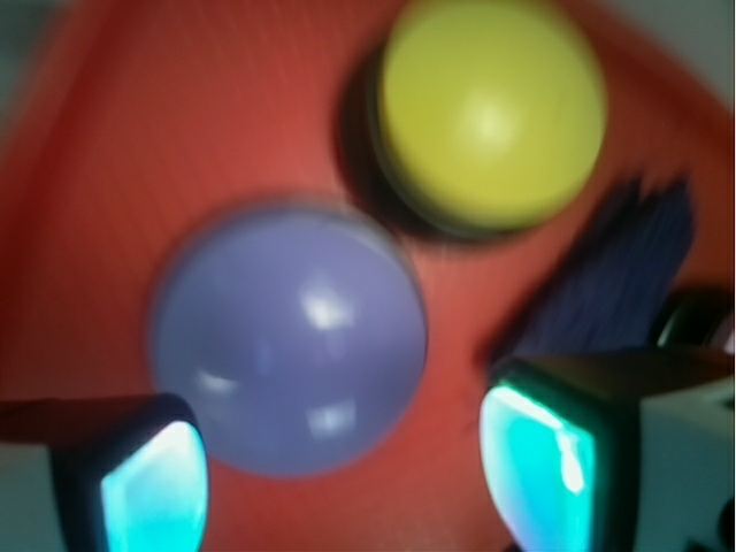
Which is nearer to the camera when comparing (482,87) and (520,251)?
(482,87)

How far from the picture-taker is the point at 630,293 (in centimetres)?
14.2

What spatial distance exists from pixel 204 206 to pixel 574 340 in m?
0.14

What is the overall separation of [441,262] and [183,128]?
0.10 meters

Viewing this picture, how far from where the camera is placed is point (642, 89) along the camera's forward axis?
14.6 cm

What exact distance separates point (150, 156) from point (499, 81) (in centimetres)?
11.5

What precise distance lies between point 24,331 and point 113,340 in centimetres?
3.2

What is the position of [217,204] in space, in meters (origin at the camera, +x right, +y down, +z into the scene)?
(-0.046, -0.027, 0.131)

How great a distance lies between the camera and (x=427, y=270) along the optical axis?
14.1 cm

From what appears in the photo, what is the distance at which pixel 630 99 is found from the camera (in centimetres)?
14.5

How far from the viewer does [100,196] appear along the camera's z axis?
125 mm

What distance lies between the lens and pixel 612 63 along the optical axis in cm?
14.3

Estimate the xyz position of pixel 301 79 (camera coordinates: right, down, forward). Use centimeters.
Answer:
(-1.7, -7.2, 13.3)

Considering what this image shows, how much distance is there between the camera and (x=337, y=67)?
0.443 ft

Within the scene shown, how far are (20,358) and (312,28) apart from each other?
15.7 centimetres

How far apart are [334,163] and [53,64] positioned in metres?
0.10

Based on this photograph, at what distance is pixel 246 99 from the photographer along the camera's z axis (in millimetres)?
131

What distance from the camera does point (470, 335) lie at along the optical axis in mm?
145

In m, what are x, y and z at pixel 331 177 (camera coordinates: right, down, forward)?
(-0.006, -0.037, 0.136)
